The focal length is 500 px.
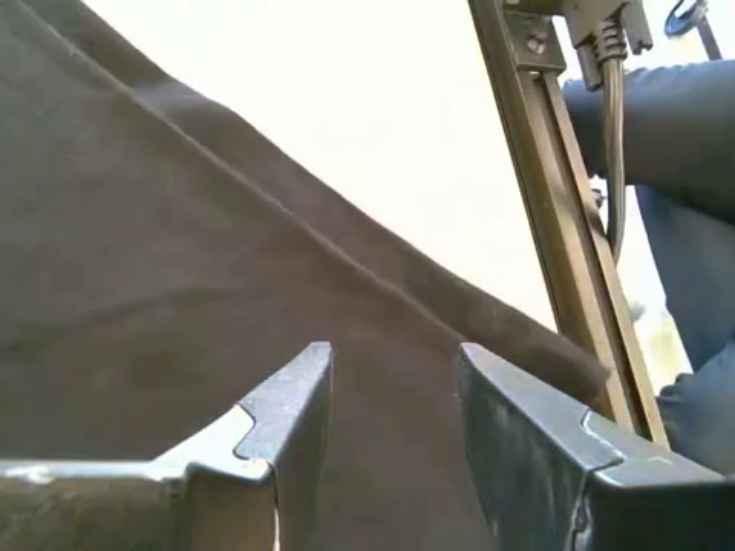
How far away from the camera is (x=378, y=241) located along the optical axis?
0.496ft

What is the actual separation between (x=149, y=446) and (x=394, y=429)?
0.208 ft

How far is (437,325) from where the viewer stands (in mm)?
149

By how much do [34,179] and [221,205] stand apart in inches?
1.90

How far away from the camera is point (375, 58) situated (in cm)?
17.3

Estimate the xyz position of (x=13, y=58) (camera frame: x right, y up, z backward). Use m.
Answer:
(-0.098, 0.060, -0.130)

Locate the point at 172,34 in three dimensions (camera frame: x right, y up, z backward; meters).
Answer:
(-0.060, 0.074, -0.148)

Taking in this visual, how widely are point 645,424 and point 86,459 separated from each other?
0.542 ft

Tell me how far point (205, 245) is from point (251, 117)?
4.4 cm

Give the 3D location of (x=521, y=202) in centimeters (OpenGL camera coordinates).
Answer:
(5.3, 2.5, -17.8)

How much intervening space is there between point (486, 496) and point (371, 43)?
0.150 metres

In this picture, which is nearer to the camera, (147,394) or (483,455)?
(483,455)

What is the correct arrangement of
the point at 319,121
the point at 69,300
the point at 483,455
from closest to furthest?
1. the point at 483,455
2. the point at 69,300
3. the point at 319,121

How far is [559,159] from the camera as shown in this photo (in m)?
0.187

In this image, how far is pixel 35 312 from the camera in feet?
0.375

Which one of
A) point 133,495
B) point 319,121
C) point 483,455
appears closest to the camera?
point 133,495

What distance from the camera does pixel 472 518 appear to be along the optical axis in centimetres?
13.7

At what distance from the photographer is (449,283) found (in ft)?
0.504

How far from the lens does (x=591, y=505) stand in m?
0.057

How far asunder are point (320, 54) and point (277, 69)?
17 mm

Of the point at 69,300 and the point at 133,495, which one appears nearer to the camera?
the point at 133,495

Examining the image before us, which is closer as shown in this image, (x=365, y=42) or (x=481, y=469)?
(x=481, y=469)

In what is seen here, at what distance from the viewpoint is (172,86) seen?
0.143m
